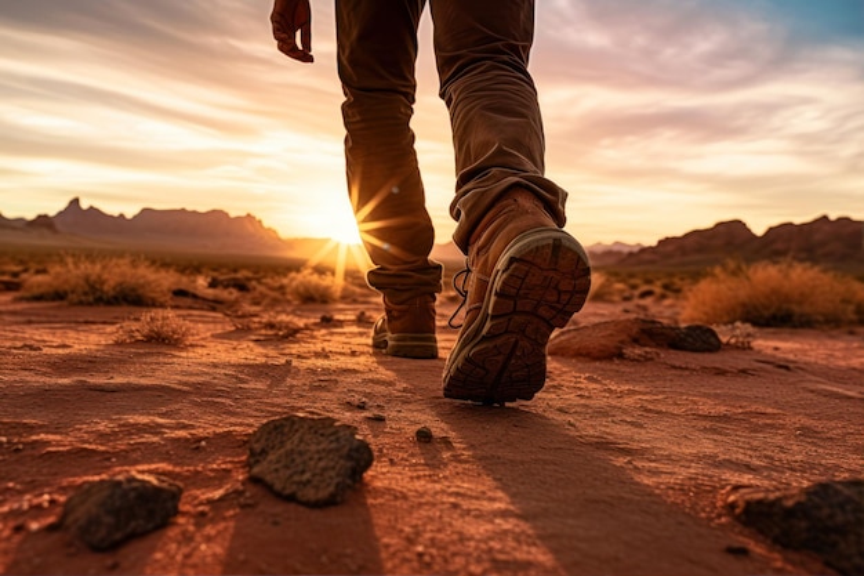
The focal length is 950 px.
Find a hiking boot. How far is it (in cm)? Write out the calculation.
Position in the image: (514, 301)
Edges: (486, 401), (541, 205)
Apparent size = √((541 − 486)² + (401 − 205)²) = 204 px
Physical size ≈ 26.5 cm
Distance from the camera = focal length × physical size ÷ apparent size = 950 × 26.5 ÷ 204 = 123.4 cm
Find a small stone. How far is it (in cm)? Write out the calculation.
Position in the image: (308, 459)
Edges: (249, 452), (369, 466)
Apparent size = √((369 − 249)² + (466 − 452)²) = 121 px
Physical size ≈ 14.1 cm
Distance from the camera = focal length × physical size ÷ apparent size = 950 × 14.1 ÷ 121 = 110.7 cm
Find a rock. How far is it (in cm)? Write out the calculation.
Position in the image: (631, 337)
Edges: (550, 341), (718, 336)
Apparent size = √((718 − 550)² + (341 − 336)²) = 168 px
Physical size ≈ 35.2 cm
Distance from the camera = focal length × physical size ÷ apparent size = 950 × 35.2 ÷ 168 = 199.0 cm
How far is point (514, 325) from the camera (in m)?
1.23
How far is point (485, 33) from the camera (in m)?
1.32
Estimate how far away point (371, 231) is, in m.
1.62
